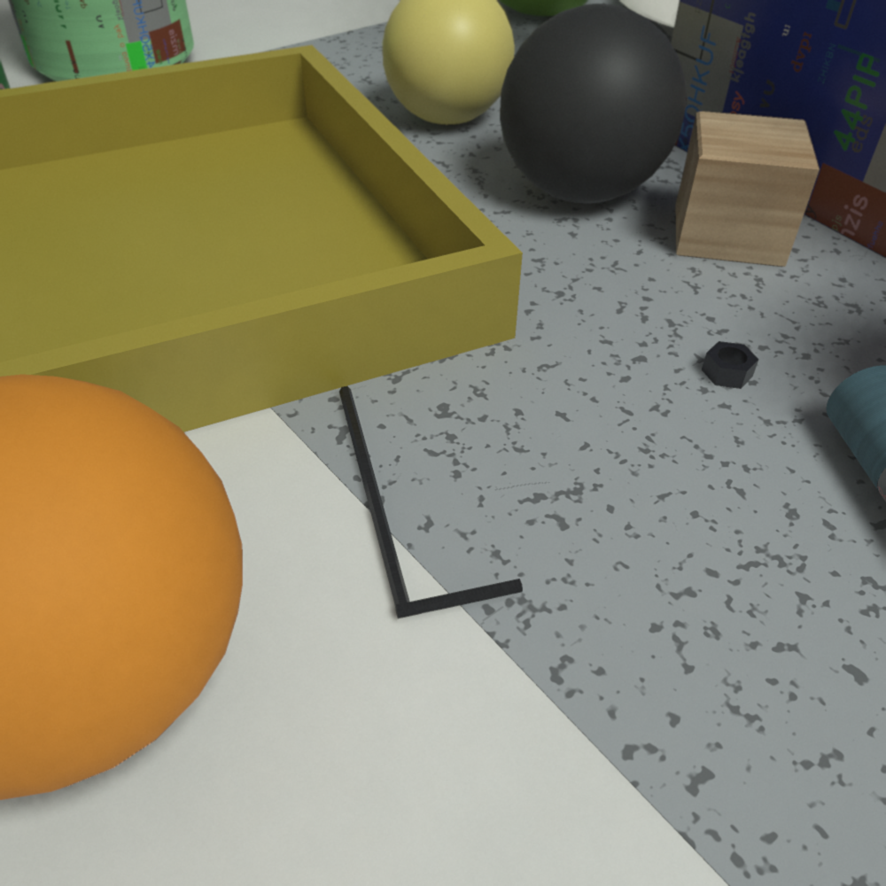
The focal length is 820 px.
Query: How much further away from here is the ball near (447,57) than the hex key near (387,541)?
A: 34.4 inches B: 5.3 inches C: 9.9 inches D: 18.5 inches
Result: B: 5.3 inches
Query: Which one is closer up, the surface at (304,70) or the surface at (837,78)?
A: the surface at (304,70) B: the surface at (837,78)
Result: B: the surface at (837,78)
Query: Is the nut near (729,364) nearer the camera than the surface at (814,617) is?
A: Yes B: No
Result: B: No
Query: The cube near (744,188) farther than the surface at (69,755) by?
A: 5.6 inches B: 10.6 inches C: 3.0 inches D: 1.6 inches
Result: A: 5.6 inches
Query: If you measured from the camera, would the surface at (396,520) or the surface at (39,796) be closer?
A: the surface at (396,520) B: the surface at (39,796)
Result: B: the surface at (39,796)
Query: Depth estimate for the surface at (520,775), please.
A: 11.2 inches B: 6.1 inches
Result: B: 6.1 inches
